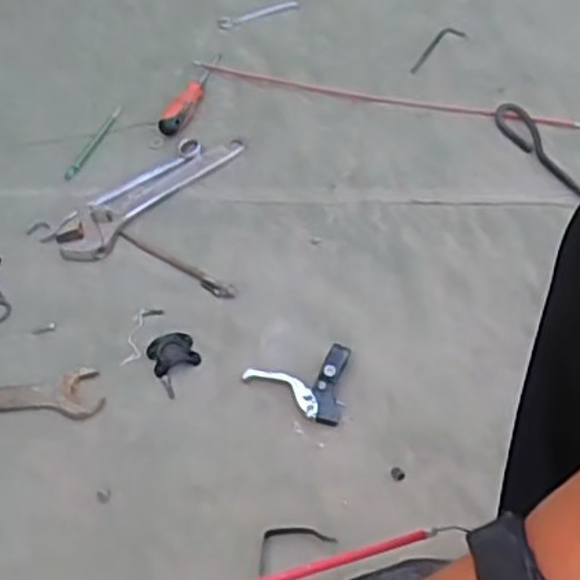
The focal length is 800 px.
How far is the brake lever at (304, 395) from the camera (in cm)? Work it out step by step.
Edges: (241, 375), (343, 375)
Physical span across the view ≈ 10.3 cm
Apparent span = 343 - 241 = 102 px
Depth = focal length * physical span / apparent span = 800 * 10.3 / 102 = 80.8 cm
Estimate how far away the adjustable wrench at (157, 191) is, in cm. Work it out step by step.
Edges: (62, 258), (234, 141)
Physical span across the view ≈ 26.3 cm
Apparent span = sqrt((234 - 62)^2 + (258 - 141)^2) = 208 px
Depth = focal length * physical span / apparent span = 800 * 26.3 / 208 = 101.2 cm
